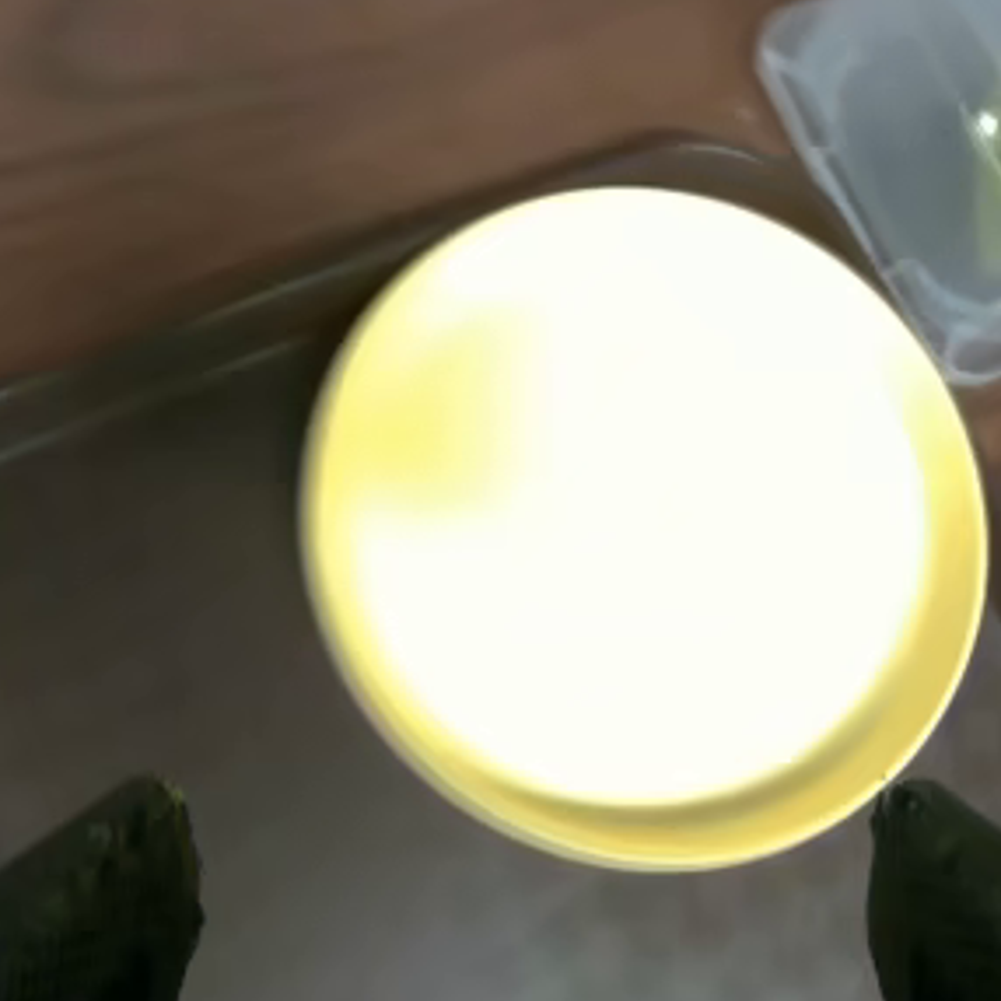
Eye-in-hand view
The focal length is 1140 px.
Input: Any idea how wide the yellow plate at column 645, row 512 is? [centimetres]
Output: roughly 19.1 cm
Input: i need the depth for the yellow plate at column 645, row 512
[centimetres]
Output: roughly 32.3 cm
